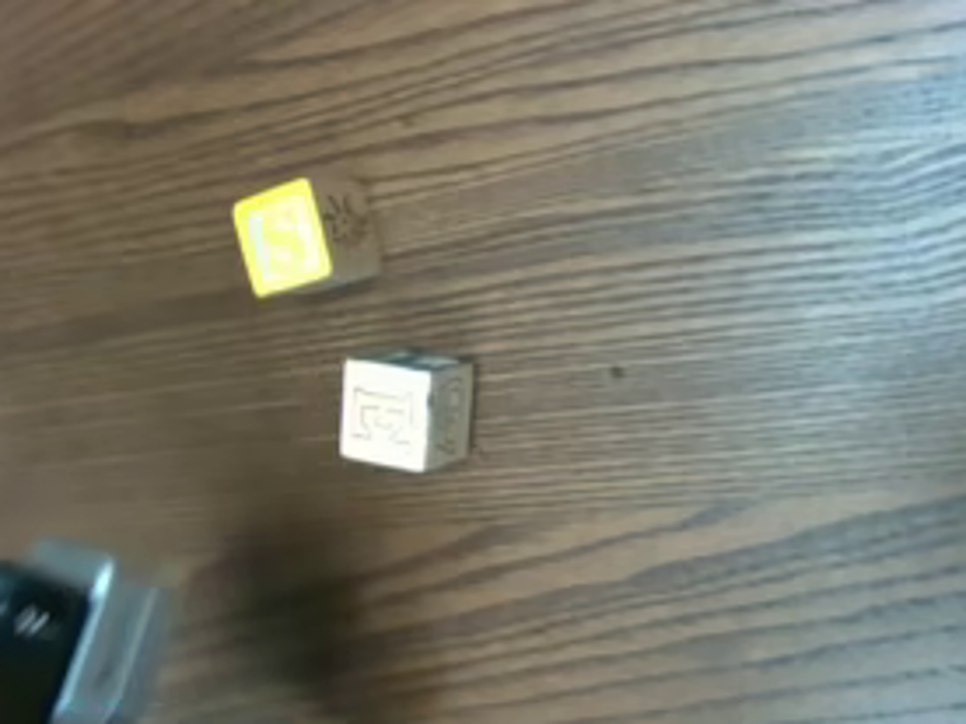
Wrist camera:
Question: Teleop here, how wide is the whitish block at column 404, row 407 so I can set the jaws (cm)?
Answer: approx. 3.9 centimetres

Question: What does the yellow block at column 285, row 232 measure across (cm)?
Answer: approx. 4.2 centimetres

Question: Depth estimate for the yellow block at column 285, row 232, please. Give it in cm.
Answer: approx. 34.1 centimetres

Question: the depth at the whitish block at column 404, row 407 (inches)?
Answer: approx. 13.2 inches

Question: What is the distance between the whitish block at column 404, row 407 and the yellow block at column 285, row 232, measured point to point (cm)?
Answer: approx. 6.5 centimetres

